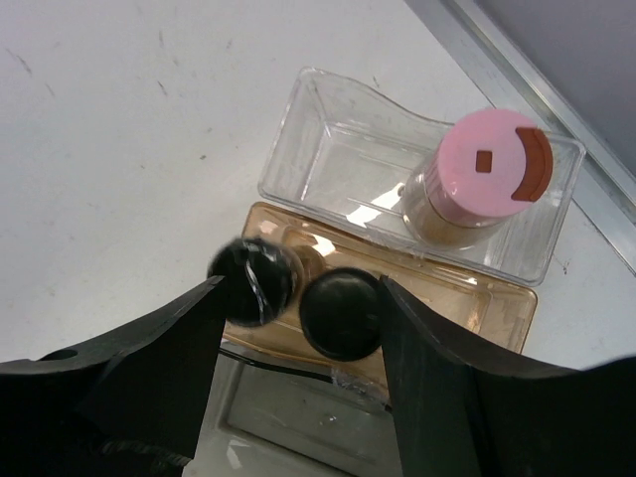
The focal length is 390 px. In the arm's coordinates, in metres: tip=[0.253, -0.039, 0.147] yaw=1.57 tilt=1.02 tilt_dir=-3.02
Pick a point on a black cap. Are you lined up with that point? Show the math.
Black cap: at (339, 302)
Spot straight below the gripper: (306, 287)
Gap right in the picture ~ 0.014 m
Gap up in the picture ~ -0.006 m
Picture right, in the arm's axes = (cos(yaw), sin(yaw)) = (cos(1.57), sin(1.57)) = (0.001, 1.000)
Picture up, in the arm's axes = (-sin(yaw), cos(yaw)) = (-1.000, 0.001)
Move = gap right * picture right + gap up * picture up = 0.014 * (0.001, 1.000) + (-0.006) * (-1.000, 0.001) = (0.006, 0.014) m
Goal = tip + move = (0.253, -0.039) + (0.006, 0.014) = (0.259, -0.025) m
Length of the move = sqrt(0.006**2 + 0.014**2) = 0.015 m
Lined up (within 0.02 m)? 0.015 < 0.02, so yes
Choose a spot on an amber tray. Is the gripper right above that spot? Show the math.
Amber tray: at (491, 307)
Spot straight below the gripper: (306, 287)
Gap right in the picture ~ 0.097 m
Gap up in the picture ~ -0.012 m
Picture right, in the arm's axes = (cos(yaw), sin(yaw)) = (cos(1.57), sin(1.57)) = (0.001, 1.000)
Picture up, in the arm's axes = (-sin(yaw), cos(yaw)) = (-1.000, 0.001)
Move = gap right * picture right + gap up * picture up = 0.097 * (0.001, 1.000) + (-0.012) * (-1.000, 0.001) = (0.012, 0.097) m
Goal = tip + move = (0.253, -0.039) + (0.012, 0.097) = (0.265, 0.058) m
Length of the move = sqrt(0.012**2 + 0.097**2) = 0.098 m
Lined up (within 0.02 m)? 0.098 >= 0.02, so no
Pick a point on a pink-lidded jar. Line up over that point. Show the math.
Pink-lidded jar: at (489, 171)
Spot straight below the gripper: (306, 287)
Gap right in the picture ~ 0.075 m
Gap up in the picture ~ 0.048 m
Picture right, in the arm's axes = (cos(yaw), sin(yaw)) = (cos(1.57), sin(1.57)) = (0.001, 1.000)
Picture up, in the arm's axes = (-sin(yaw), cos(yaw)) = (-1.000, 0.001)
Move = gap right * picture right + gap up * picture up = 0.075 * (0.001, 1.000) + 0.048 * (-1.000, 0.001) = (-0.048, 0.075) m
Goal = tip + move = (0.253, -0.039) + (-0.048, 0.075) = (0.205, 0.036) m
Length of the move = sqrt((-0.048)**2 + 0.075**2) = 0.089 m
Already lined up (within 0.02 m)? 0.089 >= 0.02, so no
